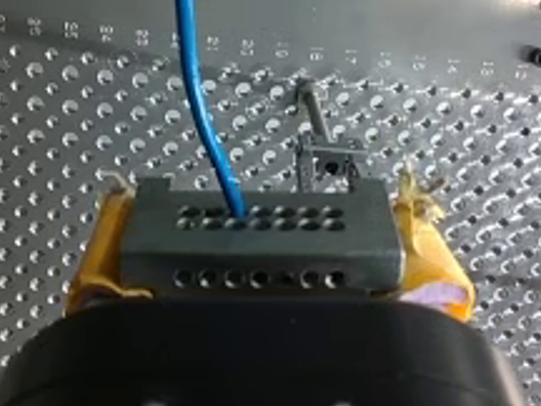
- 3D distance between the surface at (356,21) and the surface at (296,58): 0.040 m
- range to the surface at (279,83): 0.433 m
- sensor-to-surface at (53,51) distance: 0.423 m
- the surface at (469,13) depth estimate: 0.420 m
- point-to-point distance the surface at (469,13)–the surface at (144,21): 0.183 m
